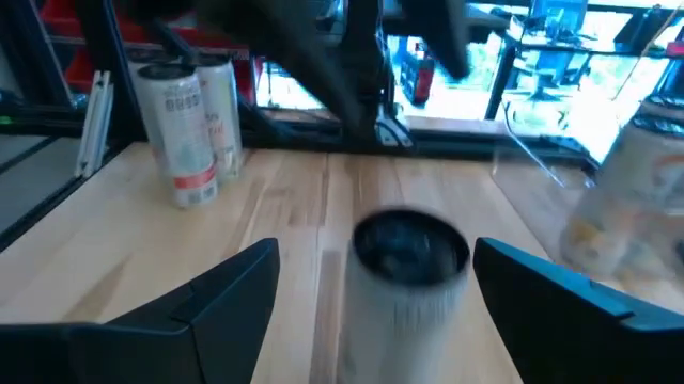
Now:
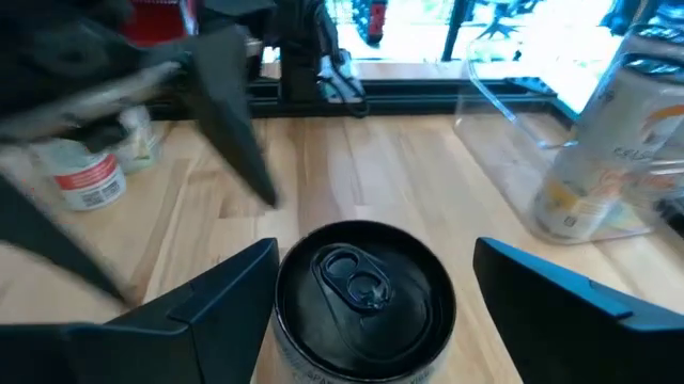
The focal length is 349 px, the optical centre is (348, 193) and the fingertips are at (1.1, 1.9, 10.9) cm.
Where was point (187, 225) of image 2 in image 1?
[261, 230]
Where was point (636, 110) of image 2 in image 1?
[645, 158]
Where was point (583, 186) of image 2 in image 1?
[601, 221]
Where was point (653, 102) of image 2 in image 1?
[659, 152]
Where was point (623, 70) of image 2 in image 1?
[633, 126]
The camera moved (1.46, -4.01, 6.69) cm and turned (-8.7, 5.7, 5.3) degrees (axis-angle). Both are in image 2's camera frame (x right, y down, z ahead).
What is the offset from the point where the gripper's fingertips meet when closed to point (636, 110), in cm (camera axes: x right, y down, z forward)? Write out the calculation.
Match in image 1: (645, 158)
Lens distortion: small
With the camera's turn undone = (645, 158) rotated by (8.7, -5.7, -5.3) degrees = (591, 83)
Parallax in x = 591 − 636 = -45 px
Pixels from centre = 591 − 348 = 243 px
Depth = (focal length × move right − pixels from centre × move ahead) ÷ parallax = (349 × 1.46 − 243 × 6.69) ÷ (-45) = (509.54 − 1625.67) ÷ (-45) = -1116.13 ÷ (-45) = 24.8 cm
Right of the camera ≈ 20.7 cm
Down from the camera ≈ -6.0 cm
From the fingertips = (right, down, depth) − fingertips = (20.7, -6.0, 24.8) − (1.1, 1.9, 10.9) = (19.6, -7.9, 13.9) cm
Between the fingers? no
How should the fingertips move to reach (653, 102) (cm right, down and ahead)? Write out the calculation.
Match in image 1: (659, 152)
Lens distortion: small
With the camera's turn undone = (659, 152) rotated by (8.7, -5.7, -5.3) degrees = (604, 76)
Parallax in x = 604 − 653 = -49 px
Pixels from centre = 604 − 348 = 256 px
Depth = (focal length × move right − pixels from centre × move ahead) ÷ parallax = (349 × 1.46 − 256 × 6.69) ÷ (-49) = (509.54 − 1712.64) ÷ (-49) = -1203.1 ÷ (-49) = 24.6 cm
Right of the camera ≈ 21.7 cm
Down from the camera ≈ -6.4 cm
From the fingertips = (right, down, depth) − fingertips = (21.7, -6.4, 24.6) − (1.1, 1.9, 10.9) = (20.6, -8.3, 13.7) cm
Between the fingers? no
